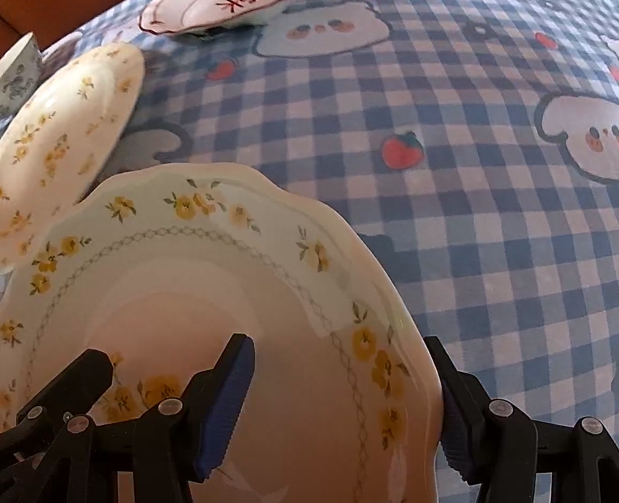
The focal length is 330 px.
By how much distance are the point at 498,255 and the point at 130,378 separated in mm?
178

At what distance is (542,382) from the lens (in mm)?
115

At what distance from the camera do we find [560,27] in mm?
188

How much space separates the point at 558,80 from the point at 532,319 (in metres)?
0.180

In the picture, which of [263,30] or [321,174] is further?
[263,30]

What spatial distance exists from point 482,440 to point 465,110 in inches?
6.79

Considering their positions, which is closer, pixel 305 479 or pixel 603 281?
pixel 305 479

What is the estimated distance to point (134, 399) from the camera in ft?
0.397

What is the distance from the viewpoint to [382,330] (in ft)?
0.314

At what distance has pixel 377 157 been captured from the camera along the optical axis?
0.535 feet

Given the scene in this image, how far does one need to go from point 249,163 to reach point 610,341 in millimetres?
217

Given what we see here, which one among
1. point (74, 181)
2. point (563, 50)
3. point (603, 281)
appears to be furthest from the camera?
point (563, 50)

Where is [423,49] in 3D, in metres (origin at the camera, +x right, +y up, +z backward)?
(0.076, 0.141, -0.188)

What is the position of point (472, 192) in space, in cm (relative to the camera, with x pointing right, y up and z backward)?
(8.1, 3.0, -14.9)

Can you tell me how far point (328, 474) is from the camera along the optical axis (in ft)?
0.309

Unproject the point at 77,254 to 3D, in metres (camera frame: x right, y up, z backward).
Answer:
(-0.115, -0.001, -0.134)

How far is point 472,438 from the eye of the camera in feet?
0.206

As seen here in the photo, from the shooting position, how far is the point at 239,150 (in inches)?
6.99

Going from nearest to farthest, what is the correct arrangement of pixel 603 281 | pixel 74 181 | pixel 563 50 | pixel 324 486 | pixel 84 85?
1. pixel 324 486
2. pixel 603 281
3. pixel 74 181
4. pixel 563 50
5. pixel 84 85

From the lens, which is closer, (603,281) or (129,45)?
(603,281)

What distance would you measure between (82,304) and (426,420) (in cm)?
15.7

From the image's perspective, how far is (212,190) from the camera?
12.7 centimetres

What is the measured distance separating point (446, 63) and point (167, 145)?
0.189 m
